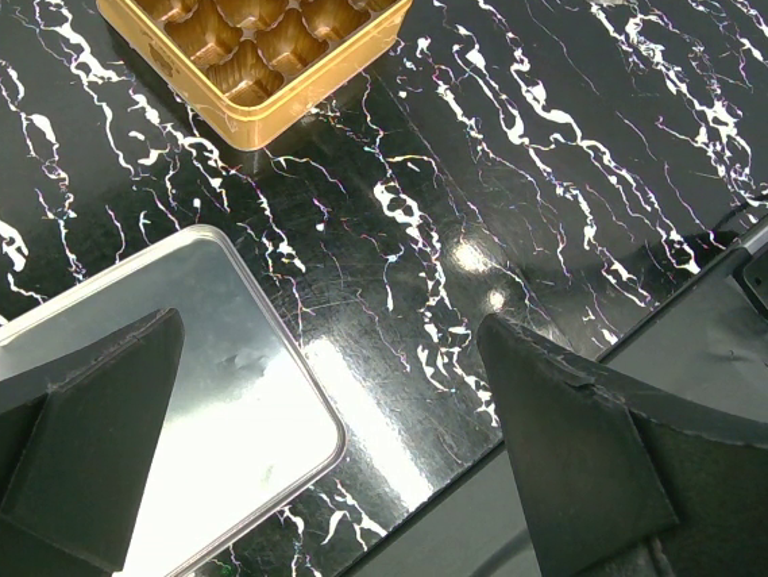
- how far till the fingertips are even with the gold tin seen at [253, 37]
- 26.7 cm
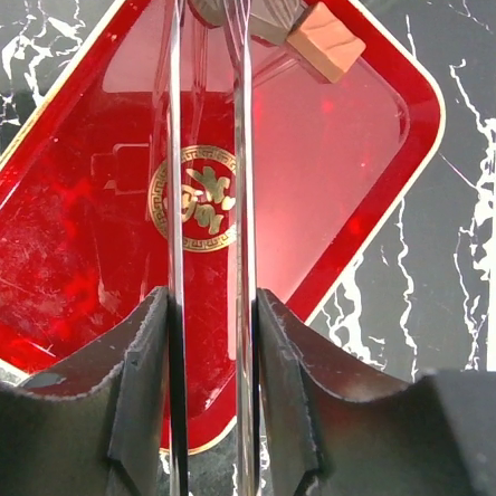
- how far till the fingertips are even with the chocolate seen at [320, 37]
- 12.9 cm
